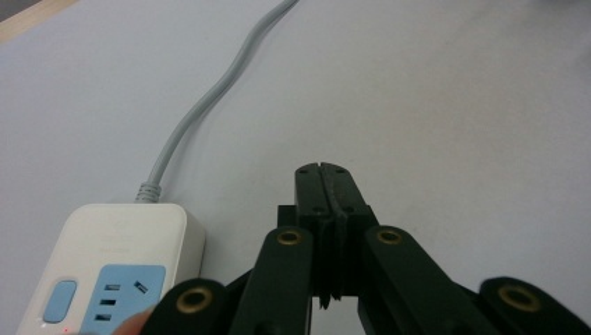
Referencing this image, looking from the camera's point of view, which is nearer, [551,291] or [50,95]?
[551,291]

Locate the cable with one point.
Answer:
(206, 101)

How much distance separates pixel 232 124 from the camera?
0.745 feet

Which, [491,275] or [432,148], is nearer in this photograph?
[491,275]

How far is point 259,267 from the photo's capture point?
6.3 cm

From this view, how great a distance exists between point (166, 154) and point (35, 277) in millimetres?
107

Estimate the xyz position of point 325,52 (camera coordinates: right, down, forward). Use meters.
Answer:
(0.025, -0.098, 0.256)

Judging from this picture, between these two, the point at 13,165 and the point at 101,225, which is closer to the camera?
the point at 101,225

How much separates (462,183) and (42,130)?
31.7cm

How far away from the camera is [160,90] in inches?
10.00

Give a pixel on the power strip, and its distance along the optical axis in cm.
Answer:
(112, 267), 15.0 cm

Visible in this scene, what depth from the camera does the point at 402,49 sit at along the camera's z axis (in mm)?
248

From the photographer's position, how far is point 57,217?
0.668 feet

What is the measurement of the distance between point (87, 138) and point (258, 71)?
0.478 ft

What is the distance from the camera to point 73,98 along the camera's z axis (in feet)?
0.854

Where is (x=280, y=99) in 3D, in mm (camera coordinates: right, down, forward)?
(-12, -53, 235)

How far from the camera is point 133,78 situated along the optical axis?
0.265m

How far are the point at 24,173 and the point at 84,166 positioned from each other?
47mm

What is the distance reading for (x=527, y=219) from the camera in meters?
0.169
